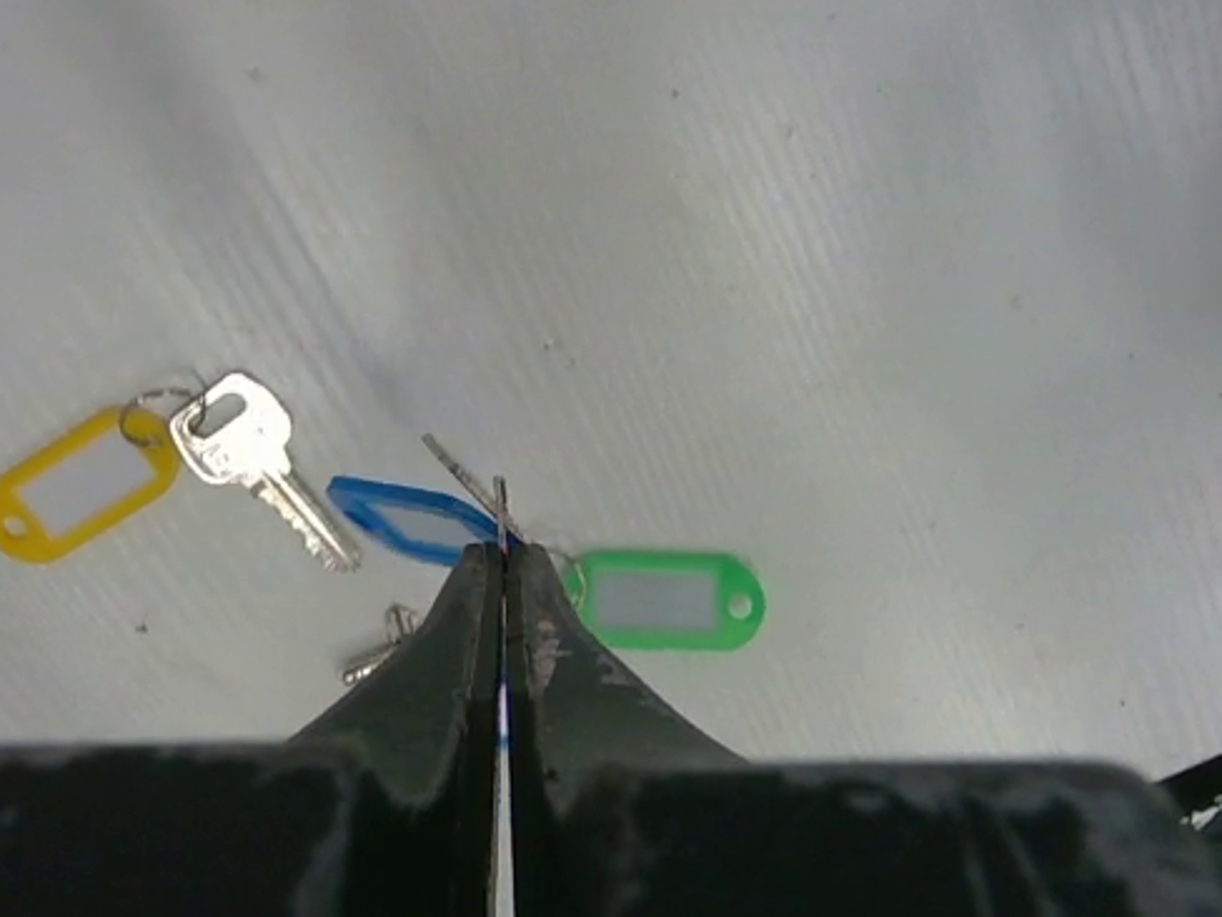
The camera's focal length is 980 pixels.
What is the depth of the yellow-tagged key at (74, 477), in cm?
21.0
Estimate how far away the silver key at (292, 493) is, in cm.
21.9
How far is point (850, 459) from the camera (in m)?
0.227
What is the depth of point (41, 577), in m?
0.223
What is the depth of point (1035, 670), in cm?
25.1
